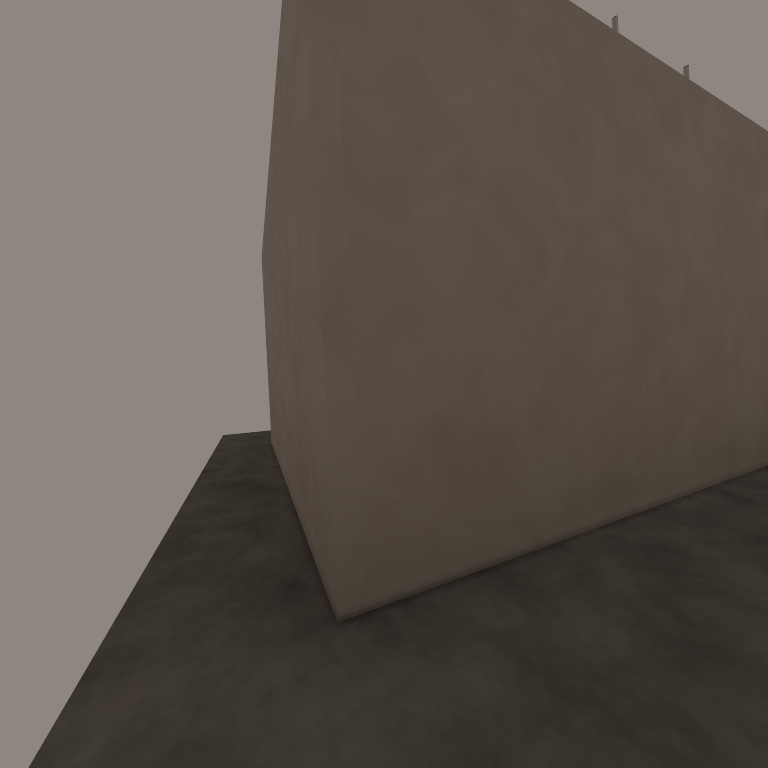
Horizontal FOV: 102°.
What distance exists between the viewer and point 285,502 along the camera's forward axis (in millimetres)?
2080

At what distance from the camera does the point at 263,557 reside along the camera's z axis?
4.671 ft

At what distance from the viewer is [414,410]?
113.7 cm

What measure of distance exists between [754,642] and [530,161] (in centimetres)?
184.9

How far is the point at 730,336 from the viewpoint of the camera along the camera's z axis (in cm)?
213.1

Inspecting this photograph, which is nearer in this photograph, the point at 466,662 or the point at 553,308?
the point at 466,662

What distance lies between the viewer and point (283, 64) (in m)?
1.504

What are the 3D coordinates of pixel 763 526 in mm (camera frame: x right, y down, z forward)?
(1826, 686, 1479)

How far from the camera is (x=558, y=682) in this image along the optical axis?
0.784m

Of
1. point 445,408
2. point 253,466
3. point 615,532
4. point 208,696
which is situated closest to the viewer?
point 208,696

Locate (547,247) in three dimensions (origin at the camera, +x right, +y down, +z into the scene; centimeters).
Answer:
(75.7, -63.2, 142.3)

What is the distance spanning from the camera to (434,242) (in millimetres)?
1179

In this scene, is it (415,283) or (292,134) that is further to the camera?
(292,134)

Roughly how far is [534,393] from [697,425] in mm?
1438

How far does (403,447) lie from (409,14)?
63.30 inches

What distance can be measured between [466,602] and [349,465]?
0.638m

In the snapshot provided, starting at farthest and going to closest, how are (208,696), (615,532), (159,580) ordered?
(615,532)
(159,580)
(208,696)

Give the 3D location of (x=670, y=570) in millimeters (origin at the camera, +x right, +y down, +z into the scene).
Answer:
(1112, 724, 1193)

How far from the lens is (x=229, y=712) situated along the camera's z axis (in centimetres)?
75.0

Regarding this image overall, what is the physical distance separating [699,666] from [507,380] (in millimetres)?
961

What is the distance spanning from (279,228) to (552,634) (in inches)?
94.92

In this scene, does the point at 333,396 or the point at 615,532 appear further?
the point at 615,532

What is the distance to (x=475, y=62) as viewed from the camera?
1266 mm
